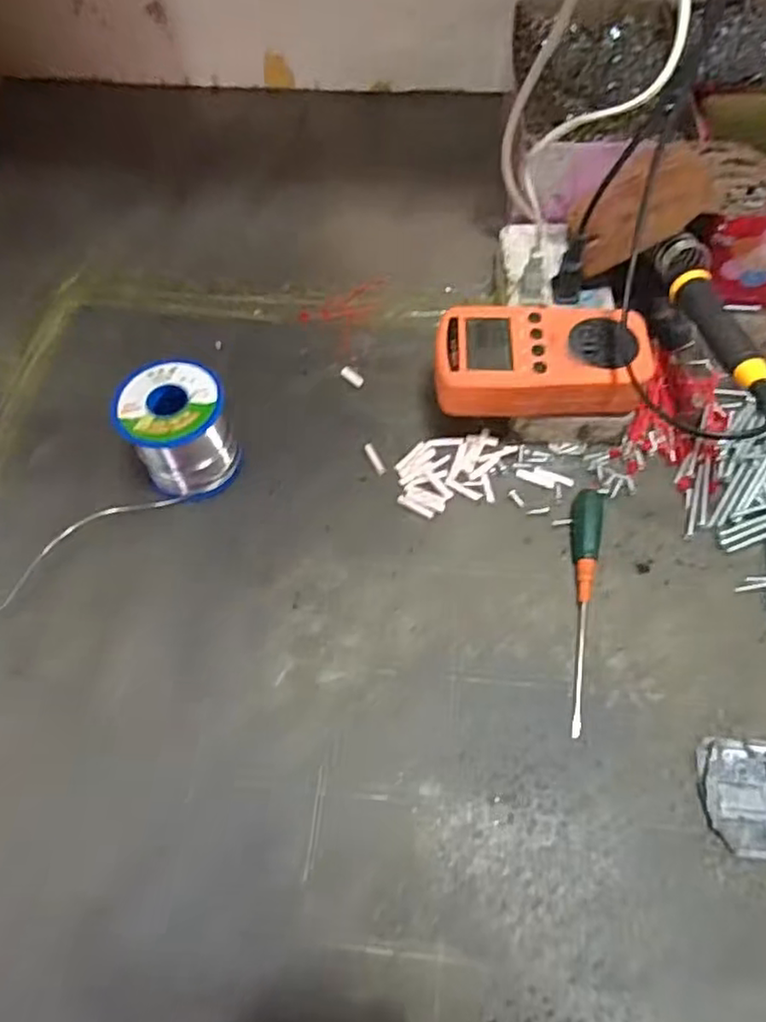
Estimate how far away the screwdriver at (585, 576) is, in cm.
38.2
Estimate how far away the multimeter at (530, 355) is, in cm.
41.5
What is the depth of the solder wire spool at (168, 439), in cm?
41.8
